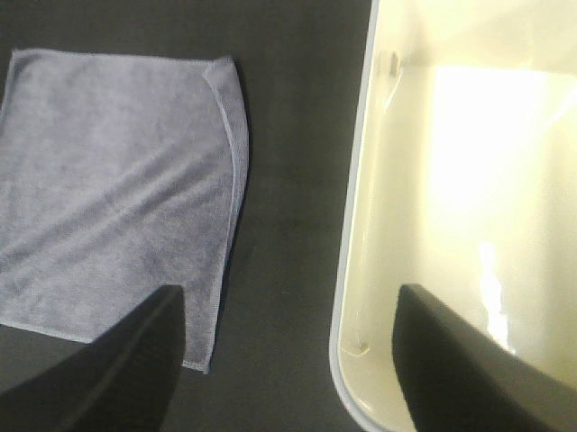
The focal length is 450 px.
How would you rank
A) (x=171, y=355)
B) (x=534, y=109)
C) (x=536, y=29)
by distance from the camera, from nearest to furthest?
(x=171, y=355), (x=536, y=29), (x=534, y=109)

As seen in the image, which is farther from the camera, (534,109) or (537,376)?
(534,109)

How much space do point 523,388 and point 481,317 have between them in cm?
40.4

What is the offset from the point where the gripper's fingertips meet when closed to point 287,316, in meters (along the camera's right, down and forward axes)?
(-0.002, 0.089, 0.347)

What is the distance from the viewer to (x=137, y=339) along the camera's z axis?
8.7cm

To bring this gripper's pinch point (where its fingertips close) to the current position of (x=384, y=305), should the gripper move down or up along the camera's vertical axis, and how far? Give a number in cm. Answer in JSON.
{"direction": "down", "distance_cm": 7.4}

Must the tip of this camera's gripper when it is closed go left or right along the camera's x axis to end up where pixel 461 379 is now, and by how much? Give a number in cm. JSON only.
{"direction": "right", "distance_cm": 3.1}

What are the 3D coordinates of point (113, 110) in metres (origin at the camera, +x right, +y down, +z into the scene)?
(-0.211, -0.109, 0.546)

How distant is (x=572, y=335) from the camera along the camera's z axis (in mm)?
424

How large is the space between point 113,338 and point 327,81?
0.466 meters

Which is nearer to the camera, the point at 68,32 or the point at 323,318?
the point at 323,318

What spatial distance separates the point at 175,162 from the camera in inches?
20.49

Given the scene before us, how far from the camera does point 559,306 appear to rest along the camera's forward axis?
1.413 feet

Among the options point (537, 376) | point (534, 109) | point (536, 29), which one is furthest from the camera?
point (534, 109)

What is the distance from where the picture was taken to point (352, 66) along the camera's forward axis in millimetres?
516

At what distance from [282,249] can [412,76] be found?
0.239 metres

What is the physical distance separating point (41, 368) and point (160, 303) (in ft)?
1.588

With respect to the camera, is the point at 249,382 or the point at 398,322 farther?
the point at 249,382

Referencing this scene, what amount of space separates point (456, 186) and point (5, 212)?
511mm

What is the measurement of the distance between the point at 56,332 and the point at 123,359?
0.487 m

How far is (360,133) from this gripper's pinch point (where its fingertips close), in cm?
18.9

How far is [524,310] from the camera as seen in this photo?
434 mm

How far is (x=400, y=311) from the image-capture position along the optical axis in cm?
11.4

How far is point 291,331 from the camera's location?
18.24 inches

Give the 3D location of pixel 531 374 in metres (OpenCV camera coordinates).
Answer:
(0.041, 0.030, 0.077)

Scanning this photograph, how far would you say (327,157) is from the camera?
49.7 centimetres

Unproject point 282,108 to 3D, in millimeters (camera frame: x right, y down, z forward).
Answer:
(-7, -106, 517)
